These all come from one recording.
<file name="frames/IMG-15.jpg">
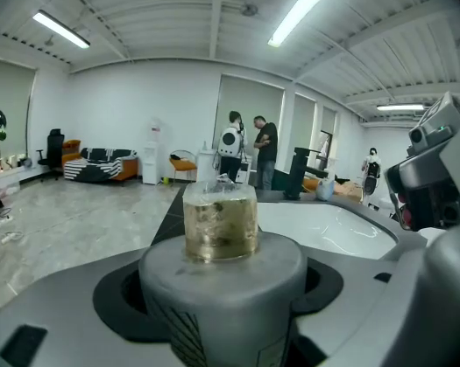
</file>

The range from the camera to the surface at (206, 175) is two hundred thirty-seven centimetres.
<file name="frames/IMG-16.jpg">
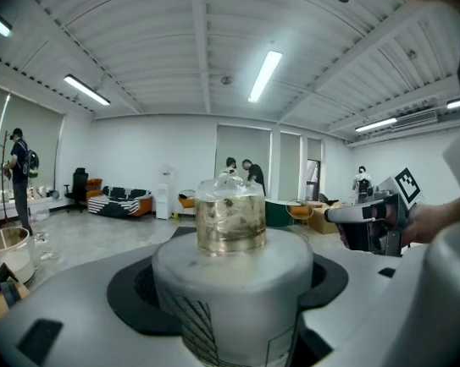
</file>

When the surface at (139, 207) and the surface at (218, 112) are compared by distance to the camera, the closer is the surface at (139, 207).
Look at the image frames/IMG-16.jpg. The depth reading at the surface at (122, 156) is three hundred one centimetres.
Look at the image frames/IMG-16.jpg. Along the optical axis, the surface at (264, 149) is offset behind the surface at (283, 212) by eighty-two centimetres.
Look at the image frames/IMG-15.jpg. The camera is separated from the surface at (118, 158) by one hundred ninety-two centimetres.
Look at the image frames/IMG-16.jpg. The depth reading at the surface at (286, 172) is three hundred fifty-eight centimetres.
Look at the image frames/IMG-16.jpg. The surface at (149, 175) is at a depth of three hundred fifteen centimetres.
